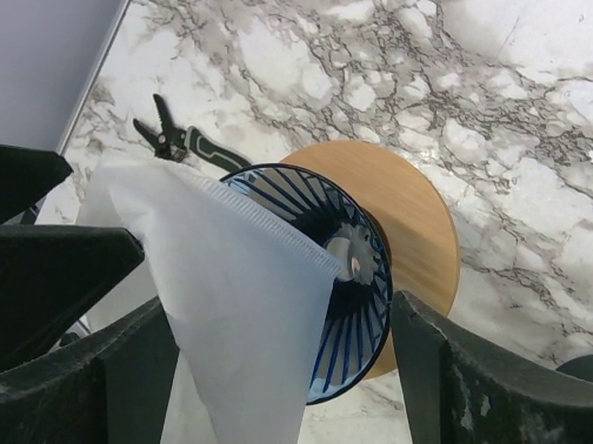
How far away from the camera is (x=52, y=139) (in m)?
0.59

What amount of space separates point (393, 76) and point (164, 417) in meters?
0.32

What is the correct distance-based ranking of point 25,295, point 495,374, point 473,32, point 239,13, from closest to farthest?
1. point 495,374
2. point 25,295
3. point 473,32
4. point 239,13

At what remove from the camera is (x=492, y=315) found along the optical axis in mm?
326

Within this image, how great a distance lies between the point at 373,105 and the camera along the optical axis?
1.229 feet

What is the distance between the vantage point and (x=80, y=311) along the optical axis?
0.431 feet

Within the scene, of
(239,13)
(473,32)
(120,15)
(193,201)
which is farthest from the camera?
(120,15)

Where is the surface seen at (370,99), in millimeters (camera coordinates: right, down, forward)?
(59, -99, 376)

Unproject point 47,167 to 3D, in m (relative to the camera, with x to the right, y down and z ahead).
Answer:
(-0.108, -0.024, 0.202)

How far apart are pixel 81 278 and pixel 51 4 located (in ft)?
1.62

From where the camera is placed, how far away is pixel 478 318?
0.33m

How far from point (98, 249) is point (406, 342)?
0.294 ft

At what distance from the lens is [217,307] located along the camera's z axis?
136 mm

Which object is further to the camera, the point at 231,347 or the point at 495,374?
the point at 231,347

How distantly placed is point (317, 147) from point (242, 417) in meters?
0.14

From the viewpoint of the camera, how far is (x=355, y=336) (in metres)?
0.18

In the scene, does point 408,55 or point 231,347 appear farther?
point 408,55

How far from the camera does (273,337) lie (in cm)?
14.7

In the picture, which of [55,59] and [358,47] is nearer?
[358,47]

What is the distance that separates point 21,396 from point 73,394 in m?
0.01

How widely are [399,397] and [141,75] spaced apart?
405 mm

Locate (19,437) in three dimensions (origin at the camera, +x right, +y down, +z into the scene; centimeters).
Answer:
(-4.0, 3.1, 6.4)

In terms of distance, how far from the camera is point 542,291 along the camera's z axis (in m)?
0.31
